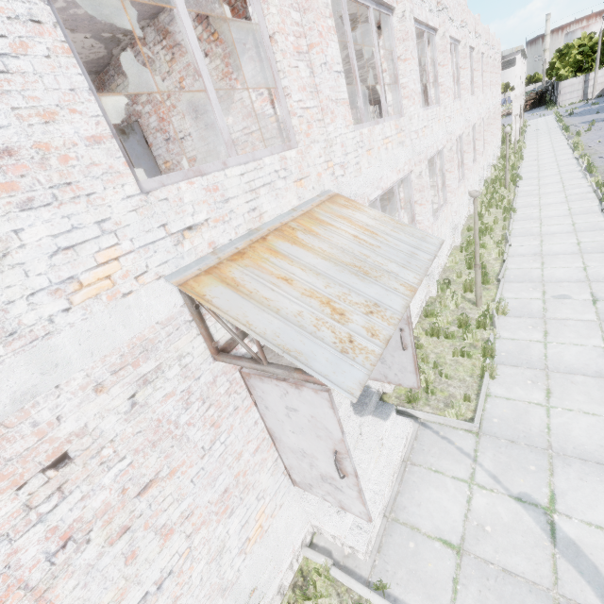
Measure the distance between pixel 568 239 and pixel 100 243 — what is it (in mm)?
14182

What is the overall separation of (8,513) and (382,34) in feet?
33.5

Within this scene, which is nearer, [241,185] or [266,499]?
[241,185]

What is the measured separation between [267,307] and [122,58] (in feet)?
21.1

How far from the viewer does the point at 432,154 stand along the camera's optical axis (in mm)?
9883

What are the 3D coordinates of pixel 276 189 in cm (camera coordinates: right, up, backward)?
(-32, 144, -386)

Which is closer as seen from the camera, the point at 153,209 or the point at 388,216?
the point at 153,209

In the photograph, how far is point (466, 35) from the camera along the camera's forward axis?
12914mm

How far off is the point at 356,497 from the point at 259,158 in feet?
13.9

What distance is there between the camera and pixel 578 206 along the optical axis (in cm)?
1320

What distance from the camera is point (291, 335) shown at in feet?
8.12

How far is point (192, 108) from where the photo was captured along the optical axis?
547 cm

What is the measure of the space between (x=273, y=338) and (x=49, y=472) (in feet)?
5.85

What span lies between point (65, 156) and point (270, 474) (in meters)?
3.94

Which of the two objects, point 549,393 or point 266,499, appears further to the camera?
point 549,393

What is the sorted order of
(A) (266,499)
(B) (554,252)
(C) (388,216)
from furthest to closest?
(B) (554,252)
(C) (388,216)
(A) (266,499)

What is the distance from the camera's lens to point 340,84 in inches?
183

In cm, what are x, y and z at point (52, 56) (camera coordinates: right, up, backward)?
(-167, 165, -202)

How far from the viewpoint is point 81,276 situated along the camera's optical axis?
86.5 inches

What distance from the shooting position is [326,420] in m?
3.02

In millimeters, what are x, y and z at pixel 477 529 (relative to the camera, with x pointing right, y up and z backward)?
(2498, -3252, -4309)

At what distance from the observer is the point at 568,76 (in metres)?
50.3

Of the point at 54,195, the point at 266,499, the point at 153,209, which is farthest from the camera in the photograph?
the point at 266,499
